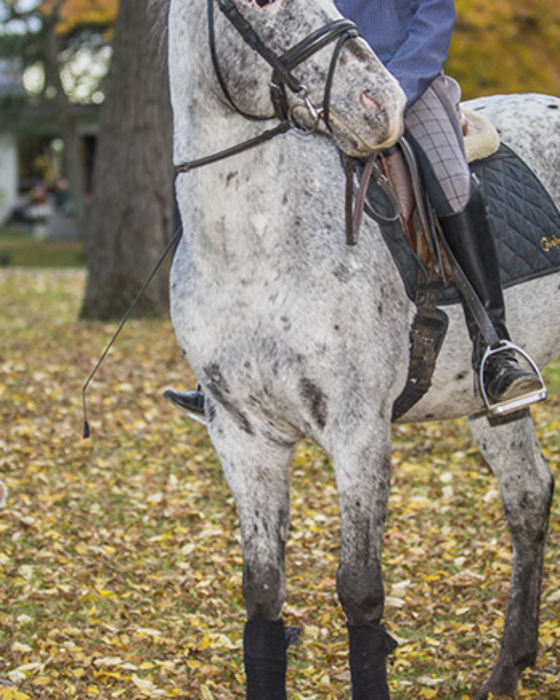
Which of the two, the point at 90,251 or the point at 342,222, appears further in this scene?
the point at 90,251

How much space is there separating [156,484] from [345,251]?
4312mm

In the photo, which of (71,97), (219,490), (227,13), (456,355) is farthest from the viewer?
(71,97)

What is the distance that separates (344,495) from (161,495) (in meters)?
3.85

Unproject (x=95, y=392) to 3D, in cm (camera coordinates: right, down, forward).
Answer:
(-162, 37, 949)

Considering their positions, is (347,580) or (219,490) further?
(219,490)

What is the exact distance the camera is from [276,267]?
367cm

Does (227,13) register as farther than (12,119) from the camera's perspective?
No

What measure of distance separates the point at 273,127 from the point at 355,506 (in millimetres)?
1316

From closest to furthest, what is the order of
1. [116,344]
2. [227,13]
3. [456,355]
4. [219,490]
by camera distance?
1. [227,13]
2. [456,355]
3. [219,490]
4. [116,344]

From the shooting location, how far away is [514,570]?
16.7ft

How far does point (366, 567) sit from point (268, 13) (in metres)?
1.89

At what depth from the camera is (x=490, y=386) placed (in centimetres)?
411

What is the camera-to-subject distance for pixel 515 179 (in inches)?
185

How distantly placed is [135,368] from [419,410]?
20.9ft

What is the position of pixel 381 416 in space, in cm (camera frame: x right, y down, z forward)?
(35, 23, 378)

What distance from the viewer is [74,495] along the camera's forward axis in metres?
7.35

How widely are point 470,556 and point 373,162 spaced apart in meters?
3.39

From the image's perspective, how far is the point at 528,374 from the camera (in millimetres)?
4026

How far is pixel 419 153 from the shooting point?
4006 mm

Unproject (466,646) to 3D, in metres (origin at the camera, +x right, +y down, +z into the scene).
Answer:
(0.91, 1.44, 5.42)

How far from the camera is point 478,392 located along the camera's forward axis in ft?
14.4

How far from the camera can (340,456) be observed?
3.73 metres
